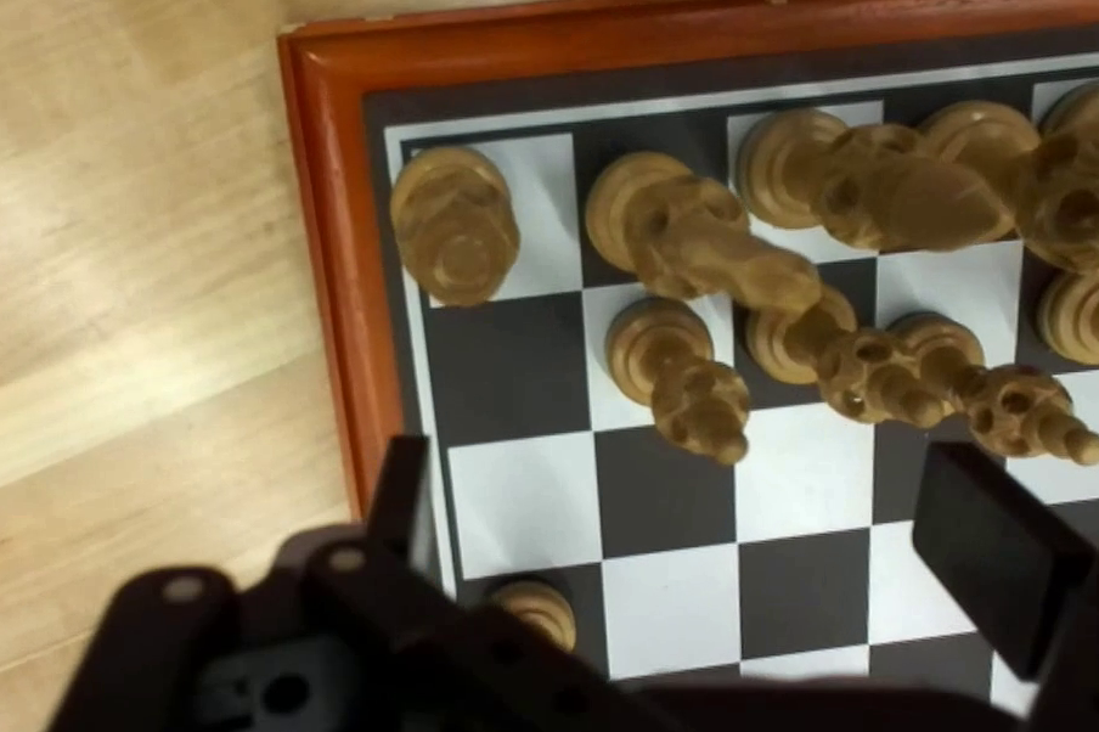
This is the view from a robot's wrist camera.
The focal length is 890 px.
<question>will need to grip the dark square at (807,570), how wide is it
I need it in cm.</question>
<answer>3.9 cm</answer>
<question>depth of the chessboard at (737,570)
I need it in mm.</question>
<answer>265 mm</answer>
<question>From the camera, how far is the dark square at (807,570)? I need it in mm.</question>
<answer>267 mm</answer>
